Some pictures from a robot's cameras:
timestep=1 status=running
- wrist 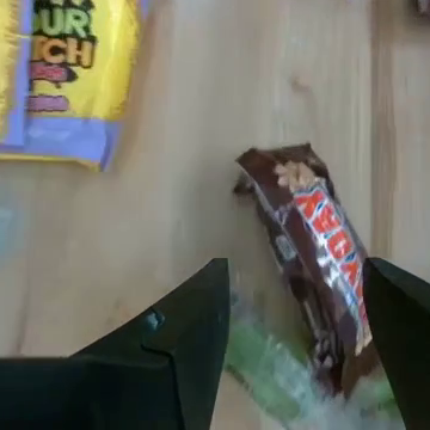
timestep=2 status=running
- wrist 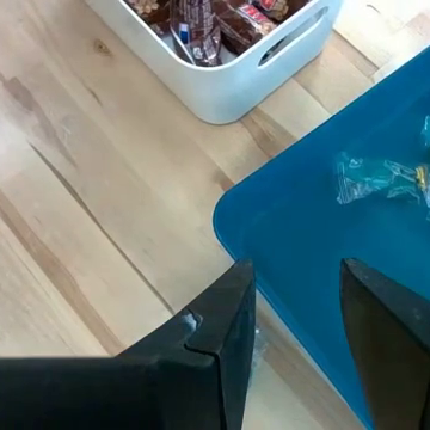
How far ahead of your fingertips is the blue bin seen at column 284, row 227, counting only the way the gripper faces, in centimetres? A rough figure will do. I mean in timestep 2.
15cm
